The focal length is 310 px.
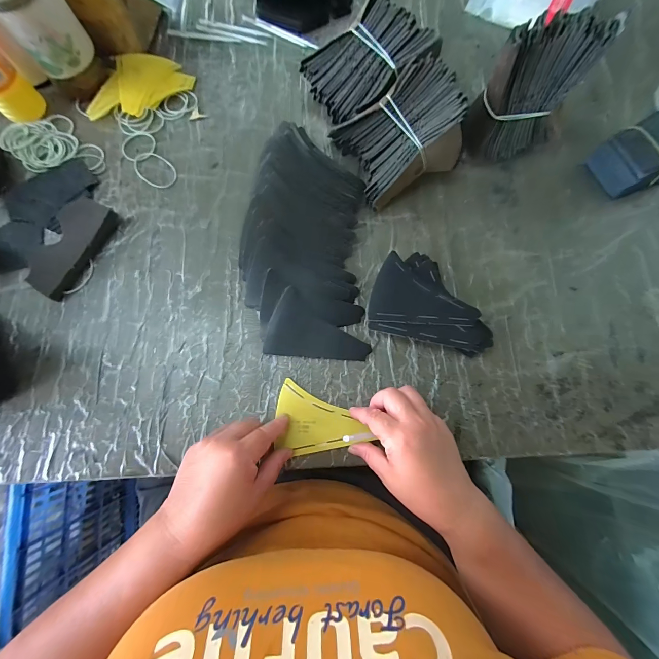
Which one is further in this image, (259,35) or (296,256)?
(259,35)

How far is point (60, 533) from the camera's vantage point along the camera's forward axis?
563 millimetres

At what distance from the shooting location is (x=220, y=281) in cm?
38.7

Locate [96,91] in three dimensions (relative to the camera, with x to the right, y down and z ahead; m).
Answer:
(-0.329, -0.335, 0.434)

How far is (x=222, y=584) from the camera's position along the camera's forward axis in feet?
0.722

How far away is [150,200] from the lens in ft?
1.339

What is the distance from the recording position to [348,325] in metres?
0.376

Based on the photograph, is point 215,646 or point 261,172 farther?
point 261,172

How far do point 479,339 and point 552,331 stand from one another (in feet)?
0.347

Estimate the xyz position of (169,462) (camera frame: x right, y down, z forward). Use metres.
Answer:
(-0.175, 0.146, 0.337)

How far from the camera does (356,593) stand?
0.696 ft

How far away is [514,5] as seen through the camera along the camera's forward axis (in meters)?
0.463

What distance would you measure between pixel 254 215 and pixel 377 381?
25.0 cm

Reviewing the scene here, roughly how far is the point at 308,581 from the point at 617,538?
639 mm

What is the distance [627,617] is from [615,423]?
17.08 inches

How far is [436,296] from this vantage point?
1.158 feet

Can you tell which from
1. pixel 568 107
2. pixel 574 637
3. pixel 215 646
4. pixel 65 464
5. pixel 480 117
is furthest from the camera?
pixel 568 107

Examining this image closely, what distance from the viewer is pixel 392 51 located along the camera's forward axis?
38.1 centimetres

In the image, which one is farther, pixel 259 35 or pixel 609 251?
pixel 259 35

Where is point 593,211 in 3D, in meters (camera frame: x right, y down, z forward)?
(0.346, -0.155, 0.404)

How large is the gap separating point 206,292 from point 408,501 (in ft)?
1.045

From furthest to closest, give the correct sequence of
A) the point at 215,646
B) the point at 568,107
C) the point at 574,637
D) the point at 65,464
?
the point at 568,107 → the point at 65,464 → the point at 574,637 → the point at 215,646

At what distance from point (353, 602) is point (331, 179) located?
0.419 meters
